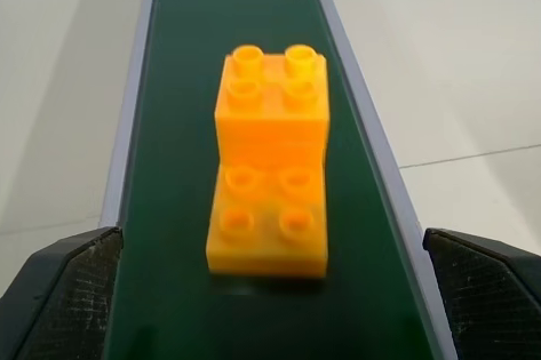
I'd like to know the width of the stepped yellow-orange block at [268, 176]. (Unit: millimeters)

27

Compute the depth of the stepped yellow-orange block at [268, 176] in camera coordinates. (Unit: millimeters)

116

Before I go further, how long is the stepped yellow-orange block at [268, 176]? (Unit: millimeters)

61

